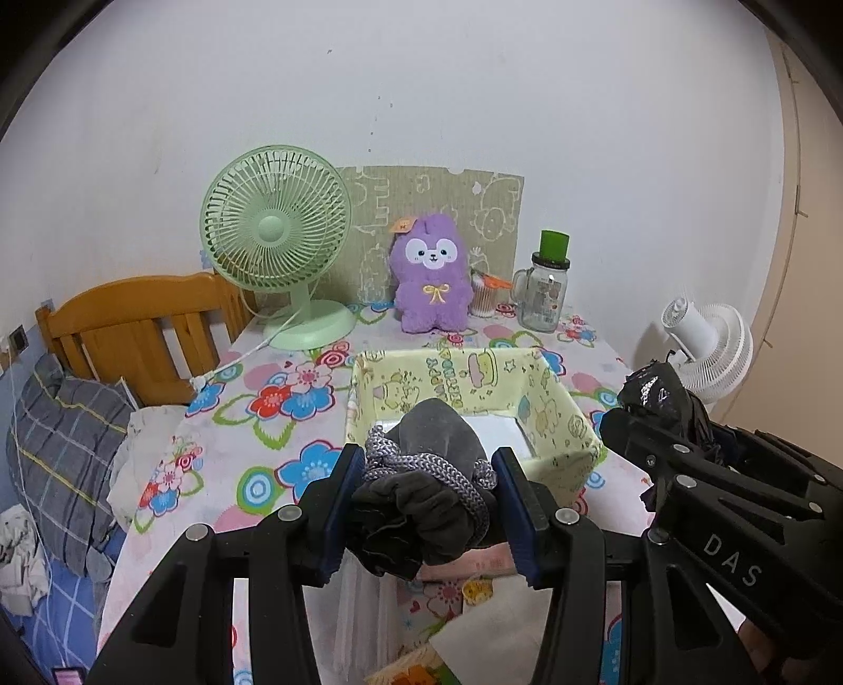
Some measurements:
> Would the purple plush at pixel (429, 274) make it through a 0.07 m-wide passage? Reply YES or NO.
NO.
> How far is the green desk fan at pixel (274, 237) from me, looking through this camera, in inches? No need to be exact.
Approximately 14 in.
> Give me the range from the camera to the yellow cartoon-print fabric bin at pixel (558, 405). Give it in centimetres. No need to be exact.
Approximately 28 cm.
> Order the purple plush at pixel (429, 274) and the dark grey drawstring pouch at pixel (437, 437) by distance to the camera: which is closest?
The dark grey drawstring pouch.
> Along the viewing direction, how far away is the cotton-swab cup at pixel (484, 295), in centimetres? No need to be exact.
Approximately 60 cm.
